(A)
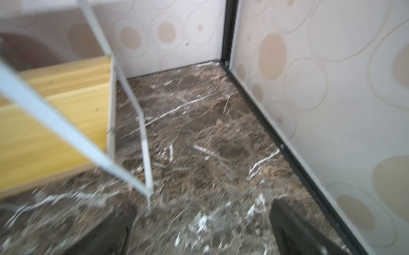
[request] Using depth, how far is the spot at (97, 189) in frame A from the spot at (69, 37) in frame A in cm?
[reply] In the real scene, the spot at (97, 189) in frame A and the spot at (69, 37) in frame A are separated by 39.6 cm, point to point.
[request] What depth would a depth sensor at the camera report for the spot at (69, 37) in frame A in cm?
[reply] The spot at (69, 37) in frame A has a depth from the camera of 39.2 cm.
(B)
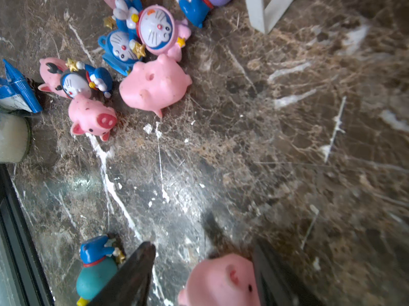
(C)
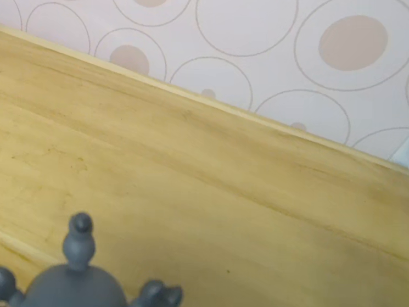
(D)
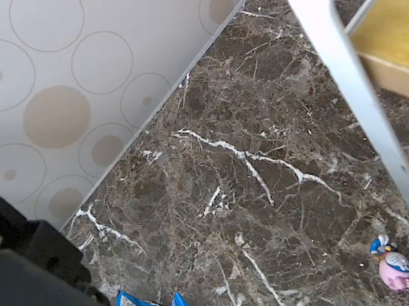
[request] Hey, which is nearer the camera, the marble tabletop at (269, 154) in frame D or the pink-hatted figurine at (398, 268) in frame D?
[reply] Weighing the marble tabletop at (269, 154) in frame D against the pink-hatted figurine at (398, 268) in frame D for camera distance, the nearer is the pink-hatted figurine.
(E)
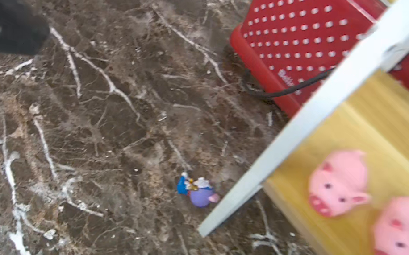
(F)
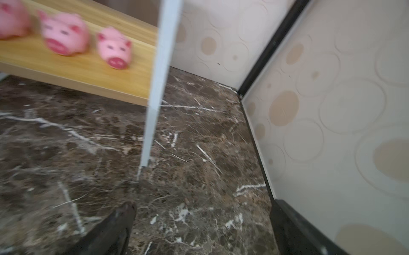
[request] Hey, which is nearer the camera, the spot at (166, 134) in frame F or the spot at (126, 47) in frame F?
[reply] Of the spot at (126, 47) in frame F and the spot at (166, 134) in frame F, the one nearer the lens is the spot at (126, 47) in frame F.
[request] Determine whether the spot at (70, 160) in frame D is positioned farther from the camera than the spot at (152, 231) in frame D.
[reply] yes
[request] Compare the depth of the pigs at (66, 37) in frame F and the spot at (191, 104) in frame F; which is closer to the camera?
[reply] Depth-wise, of the pigs at (66, 37) in frame F and the spot at (191, 104) in frame F, the nearer is the pigs at (66, 37) in frame F.
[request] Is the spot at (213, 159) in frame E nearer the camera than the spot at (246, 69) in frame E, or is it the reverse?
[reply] Comparing how far the spot at (213, 159) in frame E and the spot at (246, 69) in frame E are from the camera, the nearer is the spot at (213, 159) in frame E.
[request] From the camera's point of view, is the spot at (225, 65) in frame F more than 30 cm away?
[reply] yes
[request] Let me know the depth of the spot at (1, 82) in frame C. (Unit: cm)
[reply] The spot at (1, 82) in frame C lies at roughly 18.7 cm from the camera.
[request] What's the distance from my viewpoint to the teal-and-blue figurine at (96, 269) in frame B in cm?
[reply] The teal-and-blue figurine at (96, 269) in frame B has a depth from the camera of 14.0 cm.
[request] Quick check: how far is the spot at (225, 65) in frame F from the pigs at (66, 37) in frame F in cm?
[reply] The pigs at (66, 37) in frame F lies at a distance from the spot at (225, 65) in frame F of about 51.0 cm.
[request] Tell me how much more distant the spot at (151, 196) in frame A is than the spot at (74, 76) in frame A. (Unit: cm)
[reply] Along the optical axis, the spot at (151, 196) in frame A is offset behind the spot at (74, 76) in frame A by 5.6 cm.
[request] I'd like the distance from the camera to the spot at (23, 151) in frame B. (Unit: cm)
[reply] The range from the camera to the spot at (23, 151) in frame B is 23.4 cm.
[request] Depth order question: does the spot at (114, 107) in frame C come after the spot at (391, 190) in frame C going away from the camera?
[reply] no
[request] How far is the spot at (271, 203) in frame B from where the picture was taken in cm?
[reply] The camera is separated from the spot at (271, 203) in frame B by 10.6 cm.
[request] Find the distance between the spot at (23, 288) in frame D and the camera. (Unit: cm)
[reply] Measured from the camera, the spot at (23, 288) in frame D is 12.2 cm away.
